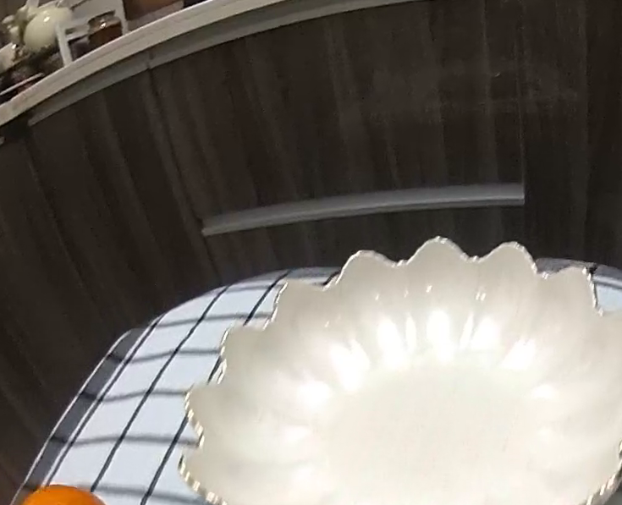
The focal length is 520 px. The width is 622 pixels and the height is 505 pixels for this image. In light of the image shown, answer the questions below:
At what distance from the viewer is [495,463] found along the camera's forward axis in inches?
10.89

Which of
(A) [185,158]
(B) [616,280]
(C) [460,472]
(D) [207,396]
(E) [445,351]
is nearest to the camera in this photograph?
(C) [460,472]

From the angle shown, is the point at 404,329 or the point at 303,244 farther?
the point at 303,244

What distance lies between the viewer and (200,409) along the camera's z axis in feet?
1.063

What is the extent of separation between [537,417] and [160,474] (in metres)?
0.279

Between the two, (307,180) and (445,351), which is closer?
(445,351)

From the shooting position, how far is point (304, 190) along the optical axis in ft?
2.963

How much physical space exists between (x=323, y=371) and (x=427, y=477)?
12.9cm

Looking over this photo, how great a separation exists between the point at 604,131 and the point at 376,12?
38.0cm

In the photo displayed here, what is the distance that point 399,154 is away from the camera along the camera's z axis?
0.818 meters

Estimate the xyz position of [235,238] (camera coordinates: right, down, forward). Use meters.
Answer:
(-0.143, -0.030, 0.989)

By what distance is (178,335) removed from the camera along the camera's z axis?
0.528 metres

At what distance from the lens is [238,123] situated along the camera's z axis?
873 millimetres

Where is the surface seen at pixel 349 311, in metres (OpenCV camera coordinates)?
(0.031, 0.047, 0.412)

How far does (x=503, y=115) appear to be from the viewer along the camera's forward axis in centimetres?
73.3

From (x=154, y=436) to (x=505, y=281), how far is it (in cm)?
30.6

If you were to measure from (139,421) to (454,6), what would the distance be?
652 millimetres

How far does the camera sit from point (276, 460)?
325 mm

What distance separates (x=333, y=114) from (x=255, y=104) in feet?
0.434

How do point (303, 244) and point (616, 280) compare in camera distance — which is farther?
point (303, 244)

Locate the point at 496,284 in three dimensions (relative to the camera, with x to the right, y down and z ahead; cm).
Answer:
(13.8, 2.2, 37.6)

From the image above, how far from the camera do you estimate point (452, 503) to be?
0.861 feet

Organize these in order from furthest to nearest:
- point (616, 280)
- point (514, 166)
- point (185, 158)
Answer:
point (185, 158) → point (514, 166) → point (616, 280)
